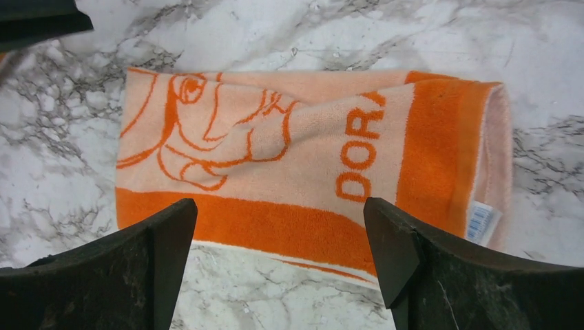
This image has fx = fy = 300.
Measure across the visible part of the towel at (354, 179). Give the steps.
Actual size ~ 36.6 cm
Endpoints: (116, 177), (510, 181)
Apparent size = sqrt((510 - 116)**2 + (181 - 177)**2) = 394 px
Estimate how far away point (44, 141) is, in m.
0.41
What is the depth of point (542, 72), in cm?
22.0
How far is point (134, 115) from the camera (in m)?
0.31
